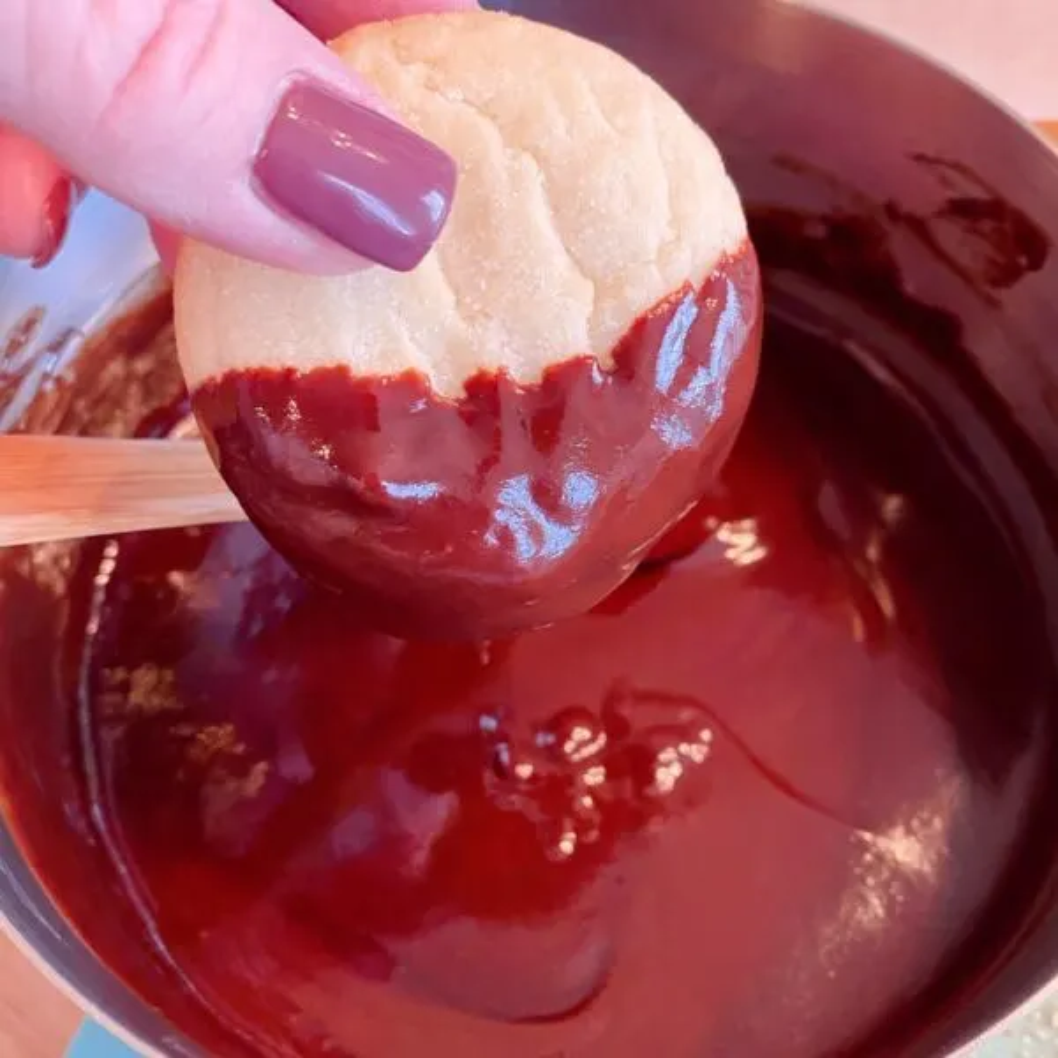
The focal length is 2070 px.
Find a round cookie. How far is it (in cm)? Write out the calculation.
Position in the image: (494, 344)
Edge pixels: (346, 582), (648, 80)
Apparent span = √((648 - 346)² + (582 - 80)²) = 586 px
Physical span ≈ 5.3 cm
Depth = focal length × physical span / apparent span = 2070 × 5.3 / 586 = 18.7 cm
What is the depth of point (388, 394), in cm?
18.4
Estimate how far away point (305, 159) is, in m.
0.173
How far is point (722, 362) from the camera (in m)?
0.193
